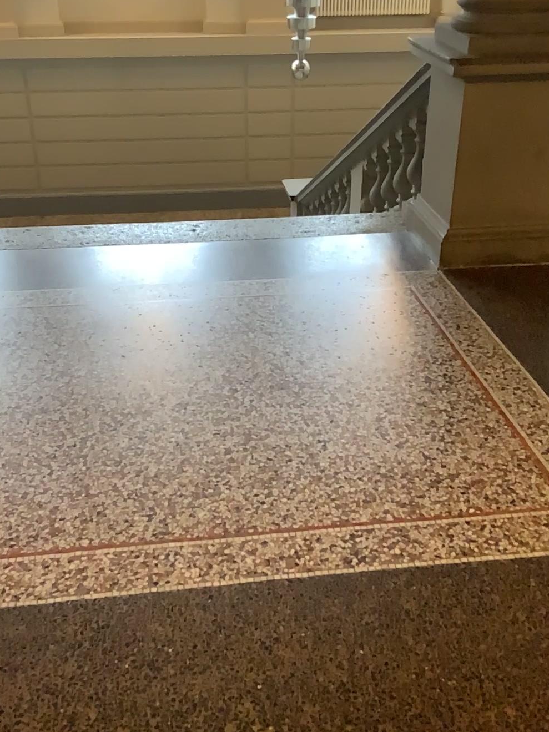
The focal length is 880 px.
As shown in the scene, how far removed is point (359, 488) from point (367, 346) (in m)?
0.92

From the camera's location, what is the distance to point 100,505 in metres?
2.40

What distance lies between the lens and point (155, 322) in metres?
3.49

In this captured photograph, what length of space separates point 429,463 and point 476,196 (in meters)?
1.75

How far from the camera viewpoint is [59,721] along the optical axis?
5.77 feet

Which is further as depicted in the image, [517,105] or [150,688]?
[517,105]

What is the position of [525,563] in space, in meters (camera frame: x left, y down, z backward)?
(-0.63, 0.49, -2.20)

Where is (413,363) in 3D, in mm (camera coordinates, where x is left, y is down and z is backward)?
(-498, -9, -3175)

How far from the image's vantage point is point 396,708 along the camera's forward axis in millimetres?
1790

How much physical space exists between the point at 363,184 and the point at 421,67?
862 mm

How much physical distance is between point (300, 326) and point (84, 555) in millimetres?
1502

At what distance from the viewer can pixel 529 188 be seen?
397 centimetres

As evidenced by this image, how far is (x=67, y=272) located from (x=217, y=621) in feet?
7.75

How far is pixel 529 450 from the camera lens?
2.66 meters

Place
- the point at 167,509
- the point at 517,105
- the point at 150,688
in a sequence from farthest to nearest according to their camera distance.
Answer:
the point at 517,105 > the point at 167,509 > the point at 150,688

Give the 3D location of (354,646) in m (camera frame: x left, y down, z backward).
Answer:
(-0.18, 0.62, -1.95)

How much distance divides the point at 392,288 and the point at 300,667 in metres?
2.19

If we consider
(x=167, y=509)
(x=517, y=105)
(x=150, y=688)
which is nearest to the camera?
(x=150, y=688)

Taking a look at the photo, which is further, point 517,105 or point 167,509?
point 517,105

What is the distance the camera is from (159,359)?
3.20 m

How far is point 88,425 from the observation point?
9.10ft

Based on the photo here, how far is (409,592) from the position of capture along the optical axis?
2105mm
